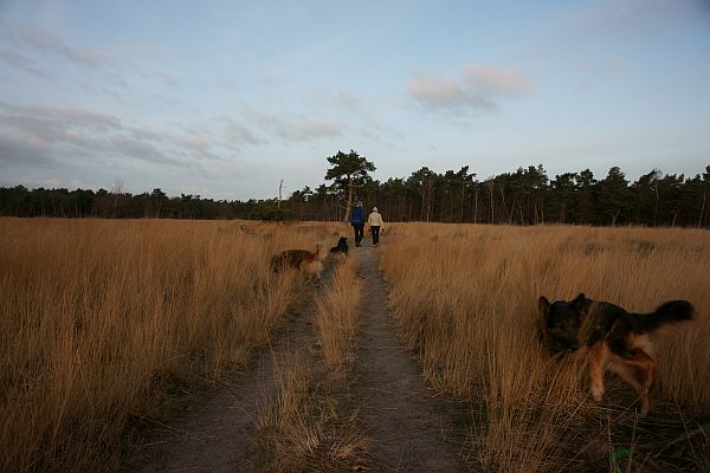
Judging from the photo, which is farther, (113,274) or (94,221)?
(94,221)

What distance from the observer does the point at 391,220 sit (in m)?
71.2

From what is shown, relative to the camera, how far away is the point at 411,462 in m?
2.28

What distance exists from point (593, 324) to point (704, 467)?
1.07 m

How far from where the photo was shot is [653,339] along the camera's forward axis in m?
2.74

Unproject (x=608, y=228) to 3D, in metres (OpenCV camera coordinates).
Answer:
(15.26, -0.46, 21.50)

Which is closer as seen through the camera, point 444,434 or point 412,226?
point 444,434

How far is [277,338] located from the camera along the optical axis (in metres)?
4.95

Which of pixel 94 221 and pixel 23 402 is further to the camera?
pixel 94 221

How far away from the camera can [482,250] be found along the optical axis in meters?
10.2

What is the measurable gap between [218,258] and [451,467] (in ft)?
19.6

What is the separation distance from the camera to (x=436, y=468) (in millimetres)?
2219

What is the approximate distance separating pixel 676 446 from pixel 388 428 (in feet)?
5.81

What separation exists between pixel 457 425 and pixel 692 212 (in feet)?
183

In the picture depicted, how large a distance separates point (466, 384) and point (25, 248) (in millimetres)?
6438

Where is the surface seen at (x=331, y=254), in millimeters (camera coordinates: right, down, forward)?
(-873, 694, 13531)

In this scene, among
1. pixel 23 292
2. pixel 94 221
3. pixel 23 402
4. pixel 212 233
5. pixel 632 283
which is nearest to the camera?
pixel 23 402

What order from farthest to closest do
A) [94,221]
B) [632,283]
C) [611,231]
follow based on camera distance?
[611,231]
[94,221]
[632,283]

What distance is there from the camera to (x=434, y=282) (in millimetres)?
6480

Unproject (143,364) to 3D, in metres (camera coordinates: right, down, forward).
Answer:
(-1.82, 1.11, 3.08)

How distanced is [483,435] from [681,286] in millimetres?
3909

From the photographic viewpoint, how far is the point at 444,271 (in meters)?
7.52

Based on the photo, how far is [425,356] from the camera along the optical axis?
4.04 meters
